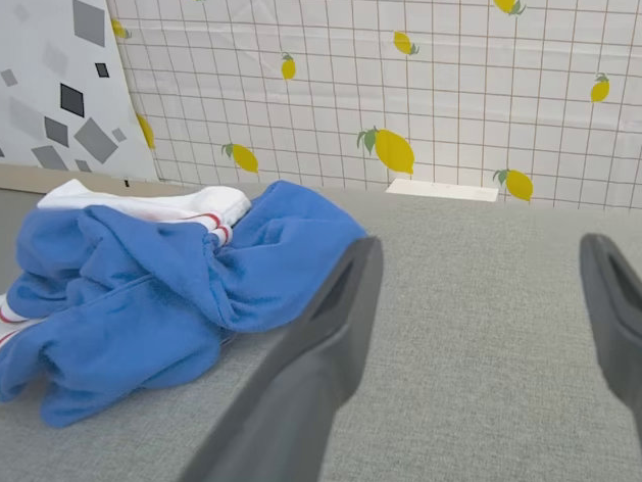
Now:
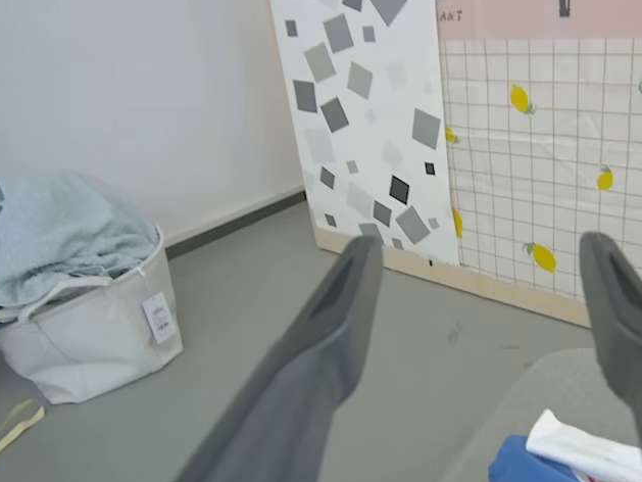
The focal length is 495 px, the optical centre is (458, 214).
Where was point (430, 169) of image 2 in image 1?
[102, 70]
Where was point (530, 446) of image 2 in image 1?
[43, 204]
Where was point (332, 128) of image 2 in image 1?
out of view
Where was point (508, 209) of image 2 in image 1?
[200, 111]
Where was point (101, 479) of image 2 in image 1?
out of view
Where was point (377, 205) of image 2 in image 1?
[48, 122]
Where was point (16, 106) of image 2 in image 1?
out of view
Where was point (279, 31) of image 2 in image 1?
out of view
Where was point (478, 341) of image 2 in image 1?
hidden
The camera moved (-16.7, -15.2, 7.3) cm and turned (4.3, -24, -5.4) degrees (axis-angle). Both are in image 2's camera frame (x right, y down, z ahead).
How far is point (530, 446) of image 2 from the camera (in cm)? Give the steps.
Same point in image 1: (43, 204)
Lens distortion: too large to triangulate
Estimated depth ~ 32.6 cm
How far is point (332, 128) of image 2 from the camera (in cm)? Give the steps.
Same point in image 1: out of view, so can't triangulate
Estimated depth ~ 134.5 cm
